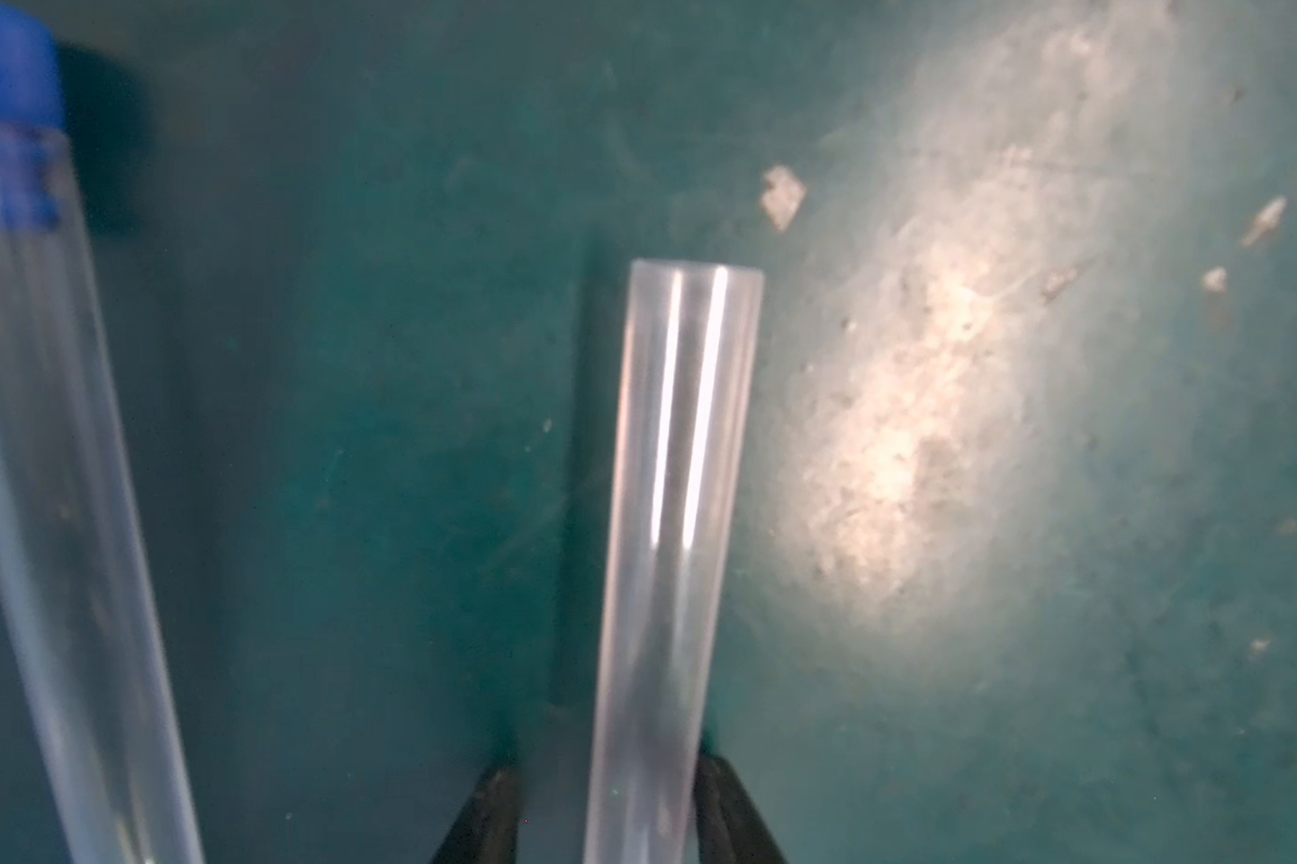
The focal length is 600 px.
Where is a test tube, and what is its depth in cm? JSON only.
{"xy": [684, 484], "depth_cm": 7.8}
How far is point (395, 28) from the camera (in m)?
0.070
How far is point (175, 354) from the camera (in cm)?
7.8
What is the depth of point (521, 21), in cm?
7.0
